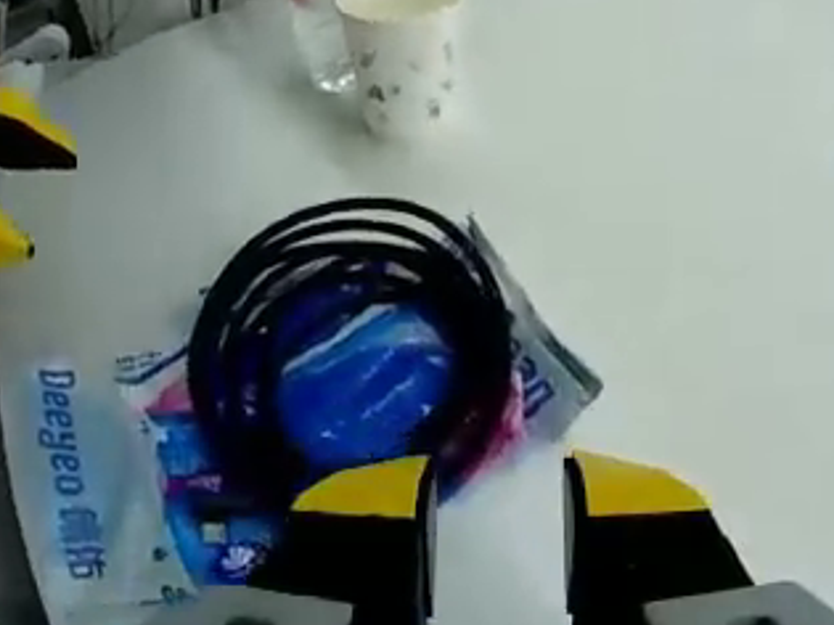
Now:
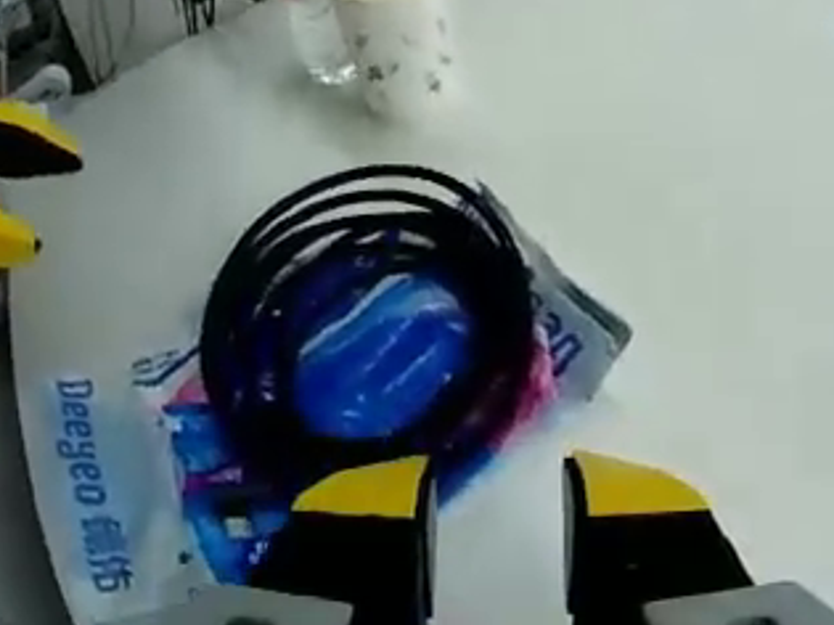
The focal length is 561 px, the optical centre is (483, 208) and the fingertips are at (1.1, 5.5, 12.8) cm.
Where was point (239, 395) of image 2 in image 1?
[222, 406]
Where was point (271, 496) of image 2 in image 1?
[250, 506]
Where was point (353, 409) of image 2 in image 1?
[332, 431]
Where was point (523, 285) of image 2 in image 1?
[504, 328]
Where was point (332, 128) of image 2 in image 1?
[330, 138]
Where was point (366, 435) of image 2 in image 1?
[344, 457]
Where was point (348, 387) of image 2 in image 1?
[330, 408]
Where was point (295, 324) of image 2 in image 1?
[281, 341]
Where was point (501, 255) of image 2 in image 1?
[484, 298]
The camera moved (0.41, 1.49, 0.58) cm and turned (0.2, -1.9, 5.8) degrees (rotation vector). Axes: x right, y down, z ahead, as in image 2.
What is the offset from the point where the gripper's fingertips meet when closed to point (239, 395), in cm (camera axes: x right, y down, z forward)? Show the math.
Same point in image 1: (222, 406)
Lens distortion: too large to triangulate
Depth ≈ 15.3 cm
Right of the camera ≈ -7.5 cm
Down from the camera ≈ 5.7 cm
From the fingertips = (right, down, depth) − fingertips = (-7.5, 5.7, 15.3) − (1.1, 5.5, 12.8) = (-8.6, 0.2, 2.5) cm
Between the fingers? no
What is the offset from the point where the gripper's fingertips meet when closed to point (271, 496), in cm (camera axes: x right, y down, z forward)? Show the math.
Same point in image 1: (250, 506)
Lens distortion: too large to triangulate
Depth ≈ 13.6 cm
Right of the camera ≈ -6.1 cm
Down from the camera ≈ 8.2 cm
From the fingertips = (right, down, depth) − fingertips = (-6.1, 8.2, 13.6) − (1.1, 5.5, 12.8) = (-7.2, 2.7, 0.8) cm
Between the fingers? no
